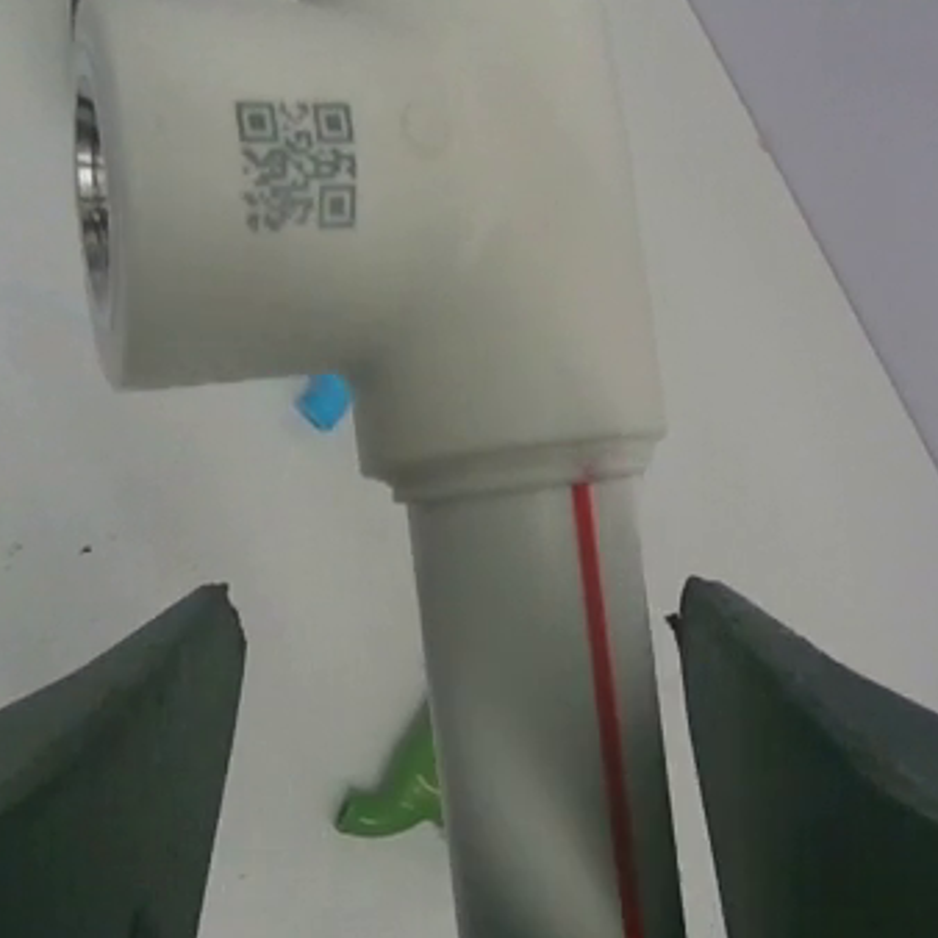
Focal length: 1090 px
Say whether the white tee fitting near (370, 178) is less than 0.2 metres from the pincer tips.
Answer:
yes
